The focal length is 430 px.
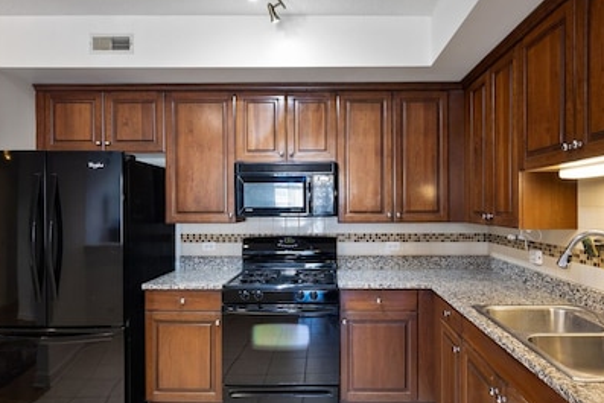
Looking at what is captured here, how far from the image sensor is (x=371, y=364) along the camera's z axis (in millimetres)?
2776

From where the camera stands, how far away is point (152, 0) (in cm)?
266

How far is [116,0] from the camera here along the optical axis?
8.76 feet

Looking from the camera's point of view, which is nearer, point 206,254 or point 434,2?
point 434,2

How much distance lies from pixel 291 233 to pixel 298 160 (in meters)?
0.63

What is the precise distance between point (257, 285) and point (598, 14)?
2.24m

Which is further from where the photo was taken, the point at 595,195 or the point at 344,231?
the point at 344,231

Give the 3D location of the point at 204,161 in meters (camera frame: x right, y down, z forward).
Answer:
(-0.70, -0.28, 3.19)

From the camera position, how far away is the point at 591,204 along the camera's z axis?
6.85ft

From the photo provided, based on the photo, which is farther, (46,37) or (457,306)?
(46,37)

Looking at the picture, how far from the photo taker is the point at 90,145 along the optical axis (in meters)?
3.23

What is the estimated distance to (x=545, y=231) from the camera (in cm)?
252

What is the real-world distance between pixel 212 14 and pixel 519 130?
1.98 meters

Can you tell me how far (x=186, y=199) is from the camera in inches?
126

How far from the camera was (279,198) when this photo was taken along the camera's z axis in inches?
122

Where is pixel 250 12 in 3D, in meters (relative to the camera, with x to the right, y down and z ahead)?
(-0.32, -1.18, 2.77)

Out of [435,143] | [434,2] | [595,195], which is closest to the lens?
[595,195]

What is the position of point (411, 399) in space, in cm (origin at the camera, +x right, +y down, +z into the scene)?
(73, 130, 275)

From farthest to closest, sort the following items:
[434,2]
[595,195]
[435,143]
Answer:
[435,143] > [434,2] > [595,195]

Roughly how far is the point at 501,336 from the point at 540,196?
942mm

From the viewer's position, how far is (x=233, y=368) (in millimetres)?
2771

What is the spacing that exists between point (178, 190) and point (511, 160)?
7.33ft

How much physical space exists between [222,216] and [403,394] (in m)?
1.75
